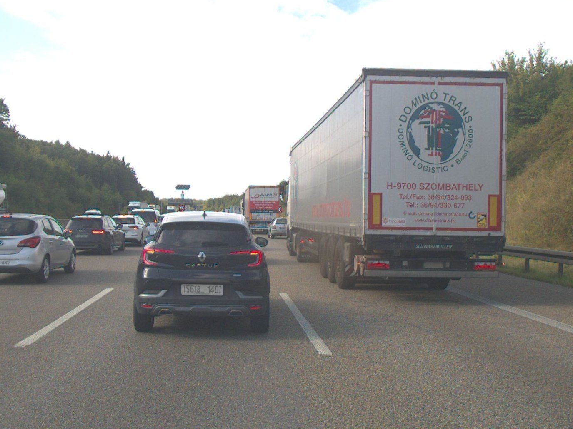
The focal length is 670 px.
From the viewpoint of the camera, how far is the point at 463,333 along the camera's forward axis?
922cm

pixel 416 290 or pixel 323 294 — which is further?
pixel 416 290

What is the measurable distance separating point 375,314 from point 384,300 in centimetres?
121

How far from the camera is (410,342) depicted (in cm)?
853

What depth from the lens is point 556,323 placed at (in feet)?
33.8

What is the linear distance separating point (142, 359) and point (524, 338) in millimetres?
4997

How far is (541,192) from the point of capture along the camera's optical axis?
34.3 m

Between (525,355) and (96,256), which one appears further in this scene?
(96,256)

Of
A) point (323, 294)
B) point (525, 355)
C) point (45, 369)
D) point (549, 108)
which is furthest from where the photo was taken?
point (549, 108)

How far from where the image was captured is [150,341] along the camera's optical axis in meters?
8.10

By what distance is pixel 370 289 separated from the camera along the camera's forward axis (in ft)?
47.6

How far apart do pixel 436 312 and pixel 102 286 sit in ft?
22.8

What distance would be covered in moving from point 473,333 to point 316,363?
3009mm

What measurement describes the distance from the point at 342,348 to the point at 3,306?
241 inches

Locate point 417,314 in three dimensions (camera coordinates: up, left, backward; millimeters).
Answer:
(-1606, -2210, -11486)

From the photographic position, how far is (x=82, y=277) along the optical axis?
633 inches

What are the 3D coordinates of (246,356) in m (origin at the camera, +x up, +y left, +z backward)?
(-1.60, 0.48, -7.88)

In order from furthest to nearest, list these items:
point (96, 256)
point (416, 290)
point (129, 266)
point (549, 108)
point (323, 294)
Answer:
1. point (549, 108)
2. point (96, 256)
3. point (129, 266)
4. point (416, 290)
5. point (323, 294)

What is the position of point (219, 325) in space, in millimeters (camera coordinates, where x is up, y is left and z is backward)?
(-1429, 904, -9070)

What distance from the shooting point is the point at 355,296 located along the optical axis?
43.8 ft

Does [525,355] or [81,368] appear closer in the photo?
[81,368]

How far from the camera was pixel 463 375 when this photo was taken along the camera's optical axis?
682 cm

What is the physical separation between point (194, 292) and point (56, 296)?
17.1ft
